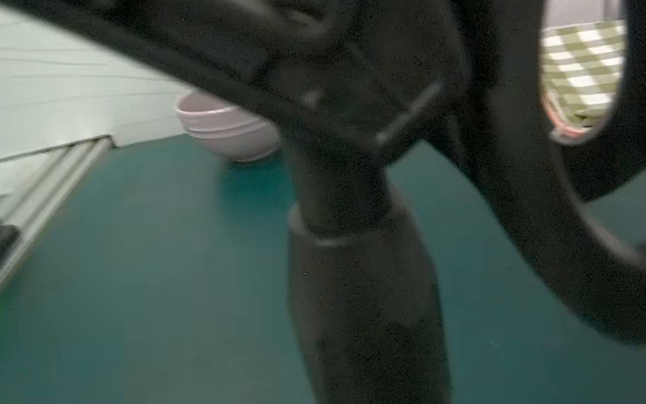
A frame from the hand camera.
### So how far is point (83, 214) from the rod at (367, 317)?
Estimated: 49.2 centimeters.

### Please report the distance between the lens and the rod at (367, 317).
Maybe 6.9 centimeters.

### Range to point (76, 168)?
Roughly 60.5 centimeters from the viewpoint.

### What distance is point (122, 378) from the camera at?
Point (122, 378) sits about 29.8 centimeters away.

